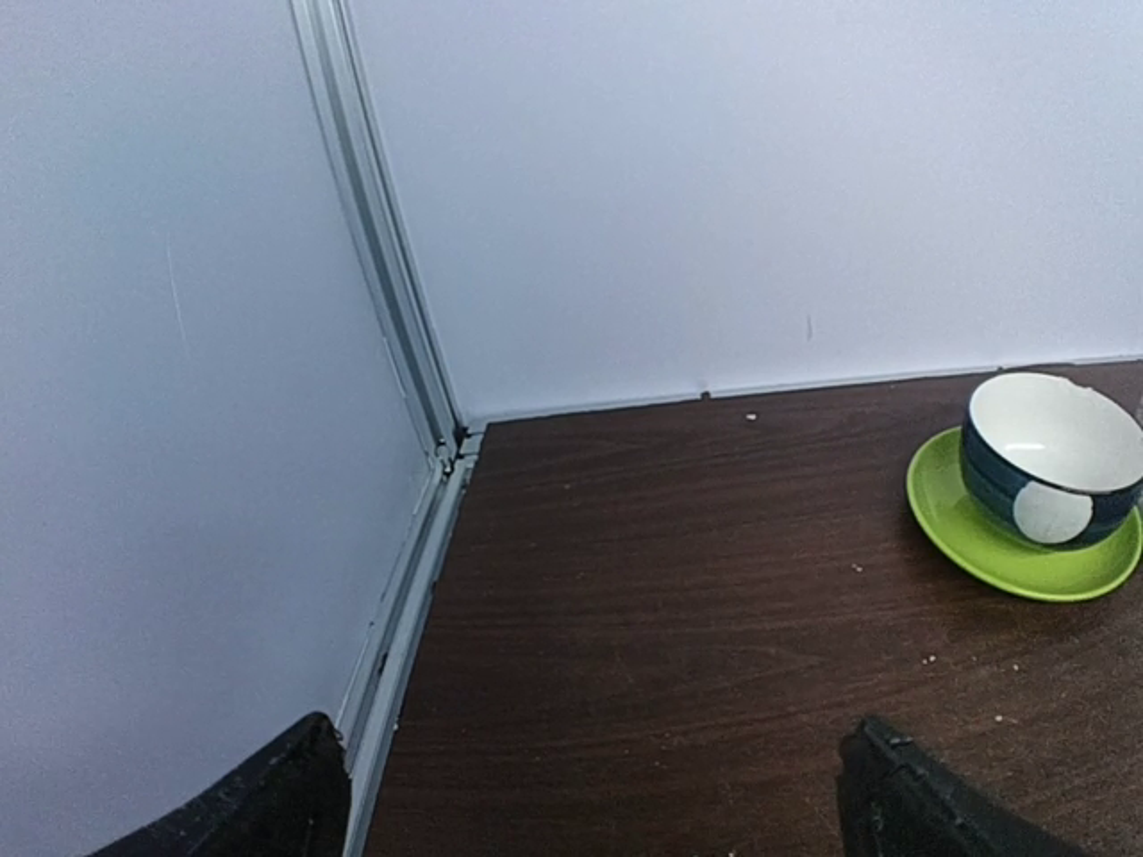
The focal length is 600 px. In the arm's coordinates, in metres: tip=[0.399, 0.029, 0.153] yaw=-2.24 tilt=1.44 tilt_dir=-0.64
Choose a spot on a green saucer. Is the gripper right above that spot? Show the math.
Green saucer: at (1022, 570)
Spot straight below the gripper: below the picture
Offset right in the picture ≈ 0.203 m
Offset up in the picture ≈ 0.131 m
Picture right, in the arm's axes = (cos(yaw), sin(yaw)) = (cos(-2.24), sin(-2.24)) = (-0.620, -0.784)
Picture up, in the arm's axes = (-sin(yaw), cos(yaw)) = (0.784, -0.620)
Move = offset right · picture right + offset up · picture up = 0.203 · (-0.620, -0.784) + 0.131 · (0.784, -0.620) = (-0.023, -0.240) m
Goal = tip + move = (0.399, 0.029) + (-0.023, -0.240) = (0.376, -0.211) m
Distance to move = √((-0.023)² + (-0.240)²) = 0.241 m
Lined up (within 0.02 m)? 0.241 ≥ 0.02, so no
